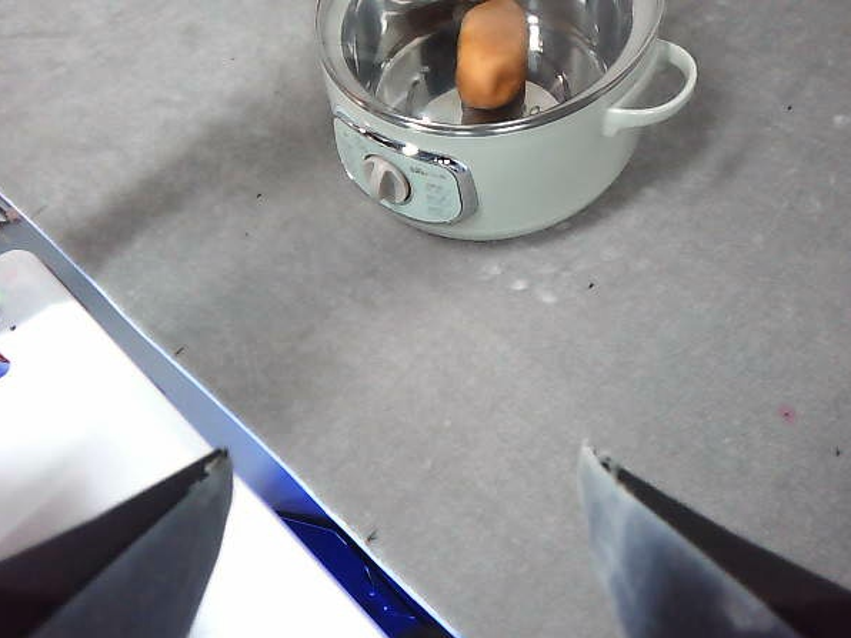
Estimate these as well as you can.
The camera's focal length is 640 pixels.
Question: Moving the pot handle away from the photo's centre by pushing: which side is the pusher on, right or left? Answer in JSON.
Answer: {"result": "left"}

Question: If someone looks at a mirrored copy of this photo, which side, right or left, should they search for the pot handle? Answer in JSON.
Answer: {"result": "left"}

